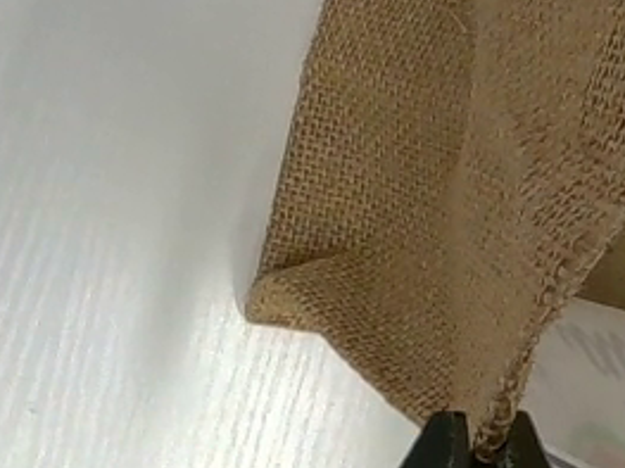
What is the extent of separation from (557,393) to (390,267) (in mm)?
53

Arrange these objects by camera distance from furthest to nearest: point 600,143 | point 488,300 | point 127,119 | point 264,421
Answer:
point 264,421
point 127,119
point 488,300
point 600,143

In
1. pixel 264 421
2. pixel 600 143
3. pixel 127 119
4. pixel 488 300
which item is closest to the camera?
pixel 600 143

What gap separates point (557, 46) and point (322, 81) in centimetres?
10.3

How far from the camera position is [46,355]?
9.41 inches

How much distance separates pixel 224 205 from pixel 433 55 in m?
0.065

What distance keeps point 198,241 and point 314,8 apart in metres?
0.066

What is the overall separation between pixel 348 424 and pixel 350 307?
63mm

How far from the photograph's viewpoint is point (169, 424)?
0.252 meters

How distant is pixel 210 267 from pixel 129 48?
0.185ft

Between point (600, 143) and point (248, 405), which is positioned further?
point (248, 405)

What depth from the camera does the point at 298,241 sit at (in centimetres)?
24.4

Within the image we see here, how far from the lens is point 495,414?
0.125 metres

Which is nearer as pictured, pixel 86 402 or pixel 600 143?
pixel 600 143

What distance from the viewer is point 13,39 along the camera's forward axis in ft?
0.737

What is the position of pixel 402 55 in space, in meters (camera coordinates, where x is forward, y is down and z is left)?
(0.234, -0.044, -0.023)

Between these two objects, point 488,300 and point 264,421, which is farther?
point 264,421

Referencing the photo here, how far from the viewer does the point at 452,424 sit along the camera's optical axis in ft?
0.436

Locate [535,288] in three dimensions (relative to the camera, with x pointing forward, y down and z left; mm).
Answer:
(128, 8, -31)

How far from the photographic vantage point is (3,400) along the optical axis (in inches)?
9.36

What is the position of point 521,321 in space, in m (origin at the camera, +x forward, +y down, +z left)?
(0.128, 0.012, -0.029)

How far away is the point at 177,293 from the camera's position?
0.807 ft

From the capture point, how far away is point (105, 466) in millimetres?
249
